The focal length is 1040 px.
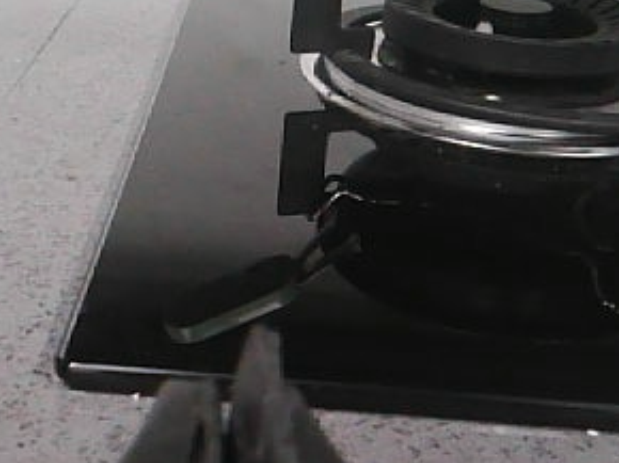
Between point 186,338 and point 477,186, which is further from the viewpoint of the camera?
point 477,186

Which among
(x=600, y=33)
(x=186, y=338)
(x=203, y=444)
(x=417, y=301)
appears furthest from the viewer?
(x=600, y=33)

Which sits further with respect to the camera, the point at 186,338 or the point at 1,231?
the point at 1,231

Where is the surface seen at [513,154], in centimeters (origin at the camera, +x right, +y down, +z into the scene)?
(7.3, -2.8, 38.4)

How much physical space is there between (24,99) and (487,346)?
0.23 meters

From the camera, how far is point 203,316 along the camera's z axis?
0.895 feet

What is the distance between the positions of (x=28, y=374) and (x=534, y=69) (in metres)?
0.24

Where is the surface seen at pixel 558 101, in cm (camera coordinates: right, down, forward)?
(9.4, -5.0, 40.6)

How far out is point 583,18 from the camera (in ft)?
1.36

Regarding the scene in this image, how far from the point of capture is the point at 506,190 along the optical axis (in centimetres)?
35.7

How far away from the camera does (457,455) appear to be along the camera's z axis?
236mm

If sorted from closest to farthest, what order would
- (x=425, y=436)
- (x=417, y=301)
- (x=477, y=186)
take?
1. (x=425, y=436)
2. (x=417, y=301)
3. (x=477, y=186)

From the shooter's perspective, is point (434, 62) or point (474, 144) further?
point (434, 62)

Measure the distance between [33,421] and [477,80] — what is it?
9.42 inches

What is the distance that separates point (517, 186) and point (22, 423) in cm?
19.6

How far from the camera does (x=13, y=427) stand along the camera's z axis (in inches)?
9.08

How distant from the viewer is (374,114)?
403 mm

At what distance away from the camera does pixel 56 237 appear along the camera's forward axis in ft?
1.03

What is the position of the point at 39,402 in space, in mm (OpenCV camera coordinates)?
(-62, 40, 239)

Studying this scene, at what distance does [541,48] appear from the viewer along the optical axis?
40.0 cm

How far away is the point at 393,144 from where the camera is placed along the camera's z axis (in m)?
0.39

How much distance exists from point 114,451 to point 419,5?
0.26 meters

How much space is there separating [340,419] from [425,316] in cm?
4.9
